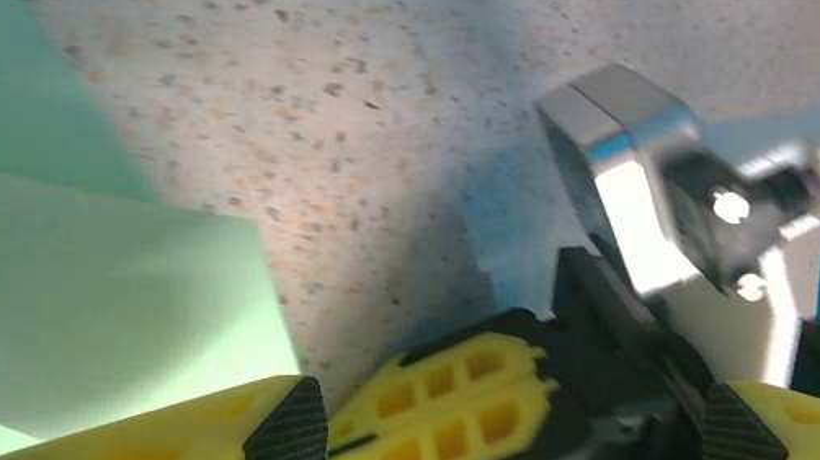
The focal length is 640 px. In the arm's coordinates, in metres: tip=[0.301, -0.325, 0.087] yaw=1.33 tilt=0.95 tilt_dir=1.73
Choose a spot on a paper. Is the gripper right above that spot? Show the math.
Paper: pixel (126, 307)
Spot straight below the gripper: (241, 297)
Offset right in the image ≈ -0.023 m
Offset up in the image ≈ 0.004 m
Image right, in the arm's axes = (cos(yaw), sin(yaw)) = (cos(1.33), sin(1.33)) = (0.238, 0.971)
Image up, in the arm's axes = (-sin(yaw), cos(yaw)) = (-0.971, 0.238)
Move = offset right · image right + offset up · image up = -0.023 · (0.238, 0.971) + 0.004 · (-0.971, 0.238) = (-0.009, -0.021) m
New position = tip + move = (0.301, -0.325) + (-0.009, -0.021) = (0.292, -0.346) m
Length of the move = √((-0.009)² + (-0.021)²) = 0.023 m
Lined up (within 0.02 m)? 0.023 ≥ 0.02, so no
